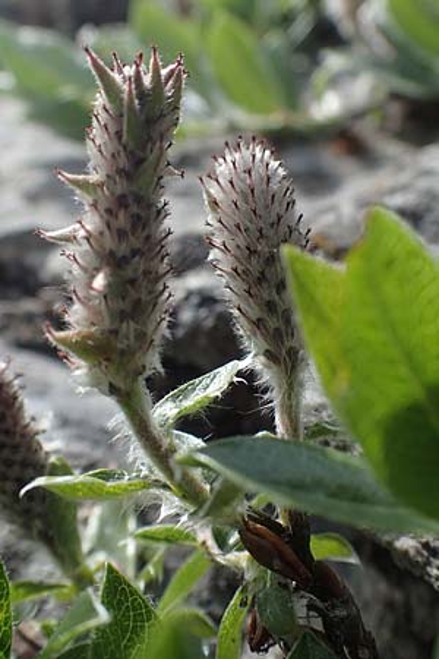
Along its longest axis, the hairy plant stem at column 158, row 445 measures 0.016 m.
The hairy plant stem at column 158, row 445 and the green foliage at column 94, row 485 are 0.009 m apart.
